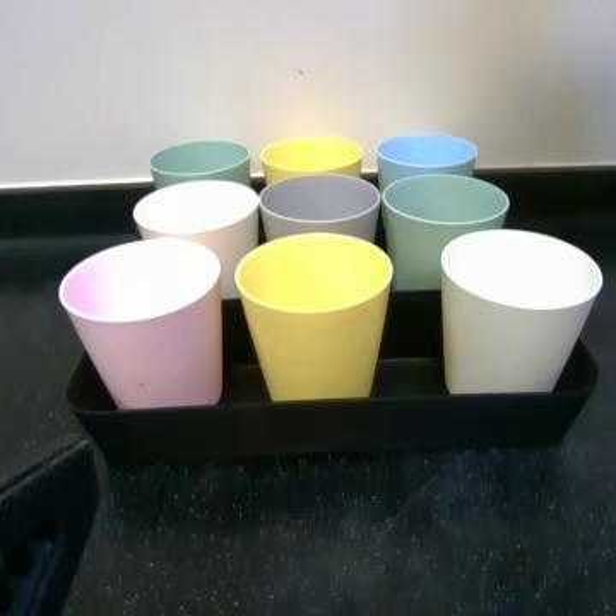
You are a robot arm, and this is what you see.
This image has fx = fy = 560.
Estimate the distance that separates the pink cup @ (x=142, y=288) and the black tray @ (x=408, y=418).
I'd say 0.151 m.
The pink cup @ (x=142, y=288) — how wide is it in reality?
The pink cup @ (x=142, y=288): about 0.066 m.
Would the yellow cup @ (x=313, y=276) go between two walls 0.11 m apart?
Yes
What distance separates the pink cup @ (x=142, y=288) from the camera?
Roughly 0.289 m from the viewpoint.
